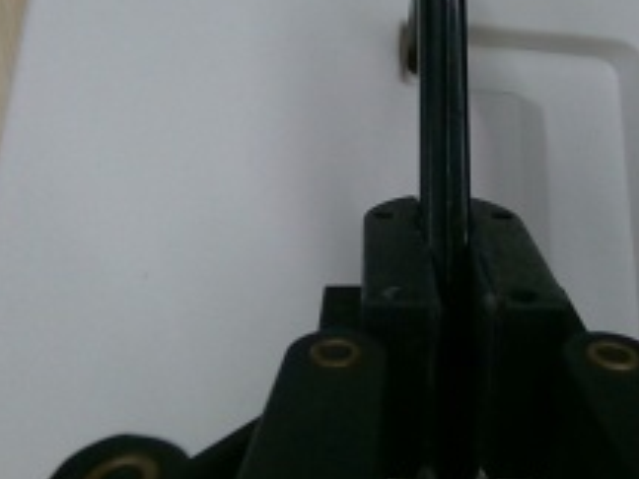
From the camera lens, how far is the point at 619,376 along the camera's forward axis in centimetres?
6.5

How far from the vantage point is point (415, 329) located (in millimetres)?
75

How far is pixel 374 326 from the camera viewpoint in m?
0.076

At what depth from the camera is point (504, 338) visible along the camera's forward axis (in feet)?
0.240

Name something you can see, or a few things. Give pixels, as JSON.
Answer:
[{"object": "lid", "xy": [193, 143]}]

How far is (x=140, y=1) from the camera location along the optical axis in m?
0.143
